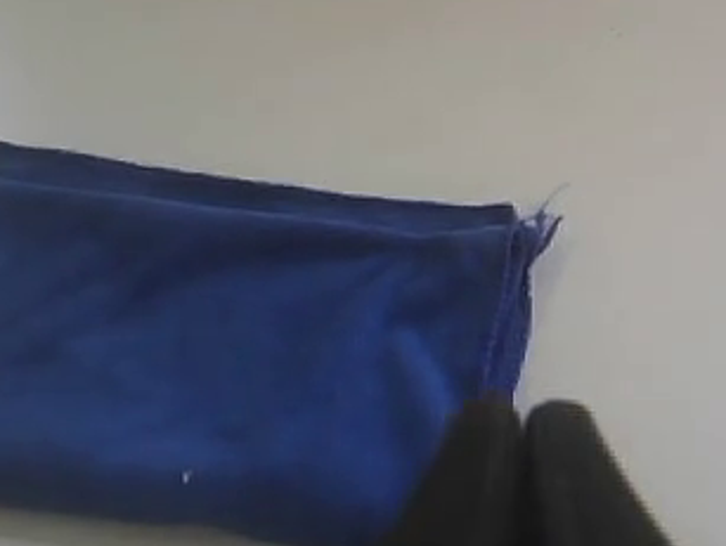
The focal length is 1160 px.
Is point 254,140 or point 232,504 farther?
point 254,140

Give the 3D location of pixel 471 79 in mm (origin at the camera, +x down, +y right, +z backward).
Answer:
(-102, 56, -604)

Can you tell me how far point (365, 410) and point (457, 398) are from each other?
0.115 feet

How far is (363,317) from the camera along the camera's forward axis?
0.485 meters

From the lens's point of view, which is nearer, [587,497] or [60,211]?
[587,497]

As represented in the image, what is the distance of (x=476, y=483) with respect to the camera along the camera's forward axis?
9.8cm

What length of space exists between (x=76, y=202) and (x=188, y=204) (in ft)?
0.165

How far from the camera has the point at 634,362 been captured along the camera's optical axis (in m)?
0.466

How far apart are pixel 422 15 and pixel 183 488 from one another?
1.044 feet

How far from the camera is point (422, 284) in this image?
491mm

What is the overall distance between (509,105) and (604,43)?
0.234 feet

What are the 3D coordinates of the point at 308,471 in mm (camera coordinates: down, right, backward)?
(71, -19, -431)

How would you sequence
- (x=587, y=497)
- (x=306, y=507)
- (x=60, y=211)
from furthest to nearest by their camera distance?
(x=60, y=211), (x=306, y=507), (x=587, y=497)

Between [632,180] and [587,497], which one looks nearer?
[587,497]

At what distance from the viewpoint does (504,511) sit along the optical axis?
94mm

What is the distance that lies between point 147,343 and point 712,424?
230mm

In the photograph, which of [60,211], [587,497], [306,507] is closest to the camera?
[587,497]

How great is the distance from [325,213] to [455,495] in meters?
0.440

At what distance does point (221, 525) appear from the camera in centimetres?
44.2

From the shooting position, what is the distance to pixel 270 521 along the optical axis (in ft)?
1.416

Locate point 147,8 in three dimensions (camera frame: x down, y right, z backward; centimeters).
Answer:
(-15.4, -12.3, -68.8)

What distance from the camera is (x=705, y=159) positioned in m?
0.539

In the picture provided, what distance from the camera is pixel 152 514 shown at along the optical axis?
44.7 centimetres
